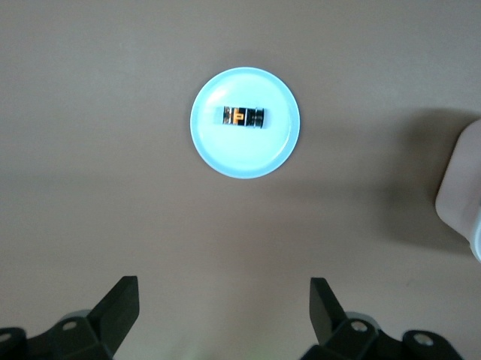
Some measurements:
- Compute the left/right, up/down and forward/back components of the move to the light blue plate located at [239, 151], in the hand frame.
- Right by 0.3 cm, up by 8.7 cm, forward by 36.5 cm
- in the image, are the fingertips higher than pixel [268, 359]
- Yes
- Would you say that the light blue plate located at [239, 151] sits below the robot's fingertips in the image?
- No
